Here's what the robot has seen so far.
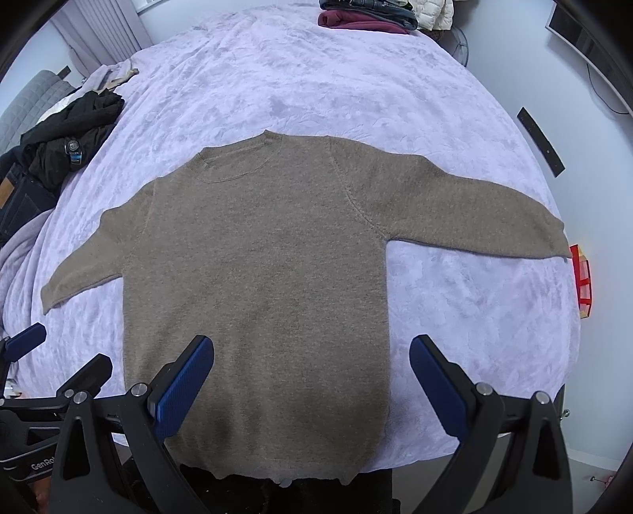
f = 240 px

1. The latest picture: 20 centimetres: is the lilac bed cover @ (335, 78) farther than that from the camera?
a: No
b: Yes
b
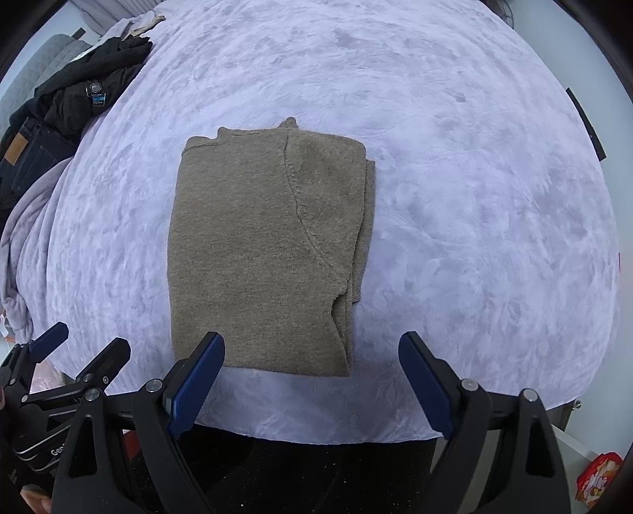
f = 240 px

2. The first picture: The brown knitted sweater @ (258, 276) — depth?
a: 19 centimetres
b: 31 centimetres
b
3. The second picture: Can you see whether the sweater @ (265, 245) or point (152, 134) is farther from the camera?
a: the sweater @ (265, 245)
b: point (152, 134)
b
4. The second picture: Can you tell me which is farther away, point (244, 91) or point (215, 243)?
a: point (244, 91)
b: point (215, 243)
a
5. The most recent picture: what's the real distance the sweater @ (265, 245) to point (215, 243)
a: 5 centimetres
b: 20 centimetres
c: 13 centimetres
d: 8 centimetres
a
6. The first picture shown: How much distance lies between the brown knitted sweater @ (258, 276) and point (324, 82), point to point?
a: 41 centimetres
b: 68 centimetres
a
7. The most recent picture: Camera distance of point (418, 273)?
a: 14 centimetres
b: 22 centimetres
b
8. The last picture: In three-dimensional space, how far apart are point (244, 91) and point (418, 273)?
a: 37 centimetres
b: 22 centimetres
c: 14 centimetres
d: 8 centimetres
a
